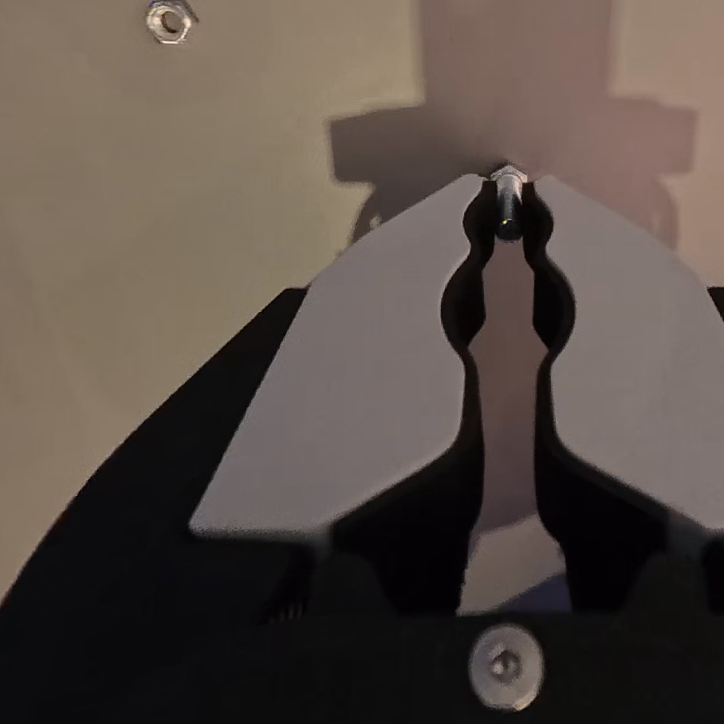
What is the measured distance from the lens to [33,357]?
0.210 meters

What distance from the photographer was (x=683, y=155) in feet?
0.489

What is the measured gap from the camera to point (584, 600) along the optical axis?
21.8cm

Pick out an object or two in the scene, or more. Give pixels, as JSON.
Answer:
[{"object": "small silver bolt", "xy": [508, 191]}]

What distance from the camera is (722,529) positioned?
2.45 inches

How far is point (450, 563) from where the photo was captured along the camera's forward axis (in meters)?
0.220

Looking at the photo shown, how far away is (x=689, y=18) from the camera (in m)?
0.132

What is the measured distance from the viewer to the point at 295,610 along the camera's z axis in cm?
7.1

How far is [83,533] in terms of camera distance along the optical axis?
0.254ft

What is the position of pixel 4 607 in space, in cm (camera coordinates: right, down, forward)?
(-3.0, 2.0, 7.4)

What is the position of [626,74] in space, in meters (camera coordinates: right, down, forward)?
(0.067, -0.073, 0.142)
